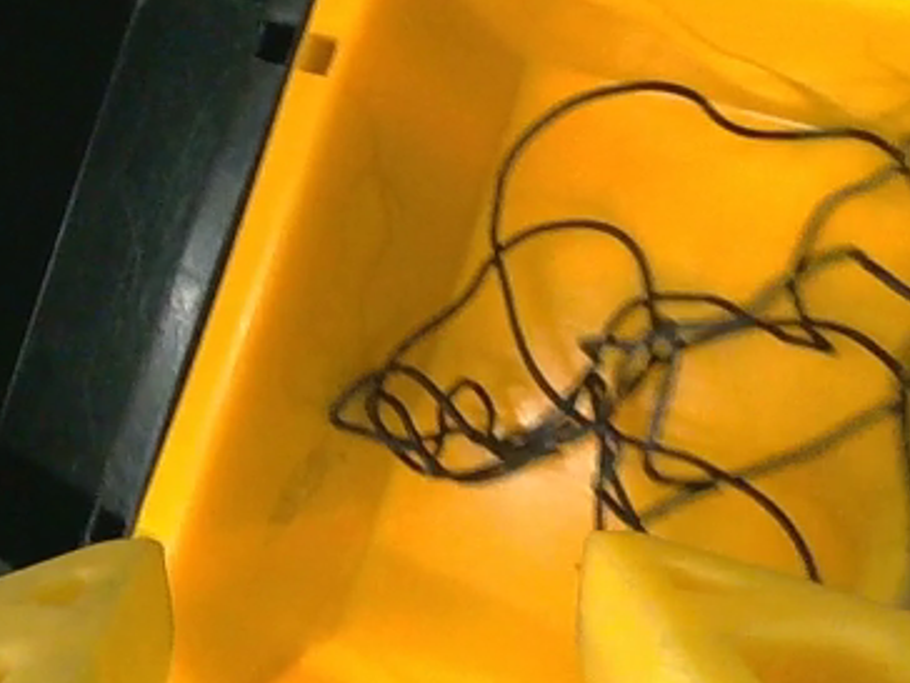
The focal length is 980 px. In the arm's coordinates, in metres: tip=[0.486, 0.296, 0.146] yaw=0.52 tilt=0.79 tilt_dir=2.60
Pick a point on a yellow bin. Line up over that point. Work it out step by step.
Yellow bin: pixel (383, 113)
Going straight down, the gripper lands at: (630, 502)
Offset right in the picture ≈ -0.027 m
Offset up in the picture ≈ 0.071 m
Picture right, in the arm's axes = (cos(yaw), sin(yaw)) = (cos(0.52), sin(0.52)) = (0.868, 0.497)
Picture up, in the arm's axes = (-sin(yaw), cos(yaw)) = (-0.497, 0.868)
Move = offset right × picture right + offset up × picture up = -0.027 × (0.868, 0.497) + 0.071 × (-0.497, 0.868) = (-0.059, 0.048) m
Goal = tip + move = (0.486, 0.296) + (-0.059, 0.048) = (0.427, 0.344) m
Length of the move = √((-0.059)² + 0.048²) = 0.076 m
Lined up to begin with (within 0.02 m)? 0.076 ≥ 0.02, so no
